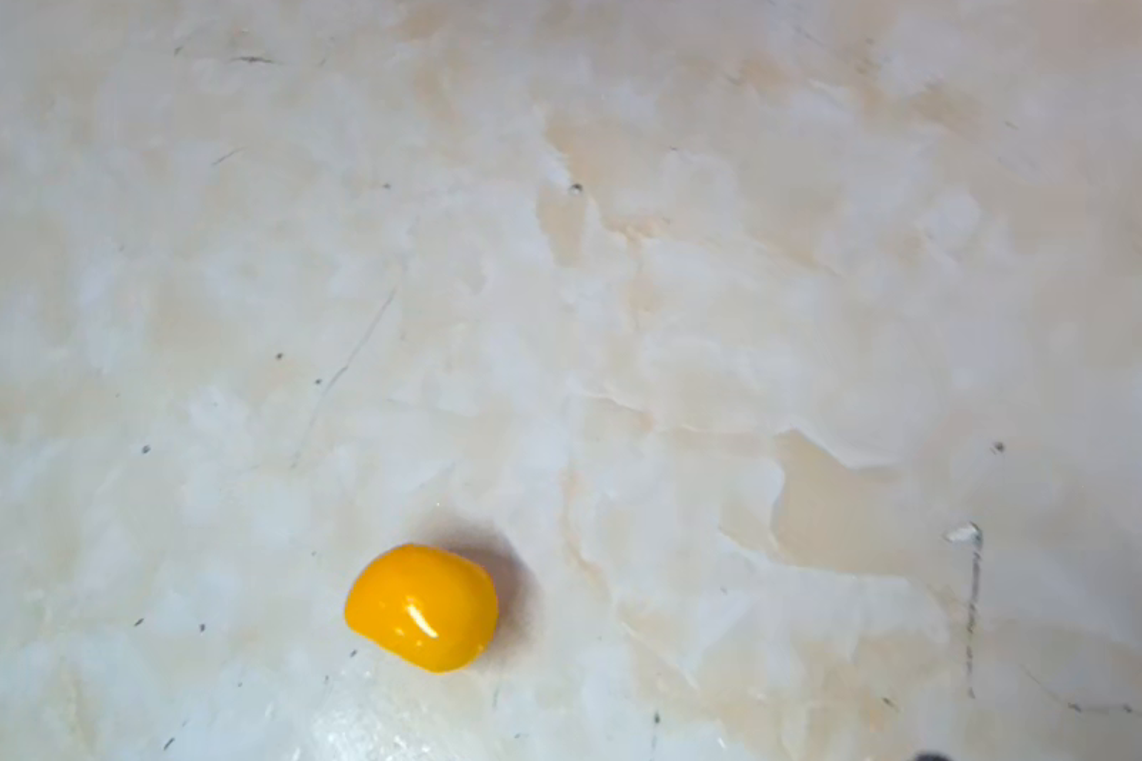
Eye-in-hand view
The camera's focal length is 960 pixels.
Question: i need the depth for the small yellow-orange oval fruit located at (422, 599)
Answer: The distance from the camera to the small yellow-orange oval fruit located at (422, 599) is 9.1 in.

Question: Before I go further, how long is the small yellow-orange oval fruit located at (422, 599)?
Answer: Along its longest axis, the small yellow-orange oval fruit located at (422, 599) measures 1.4 in.

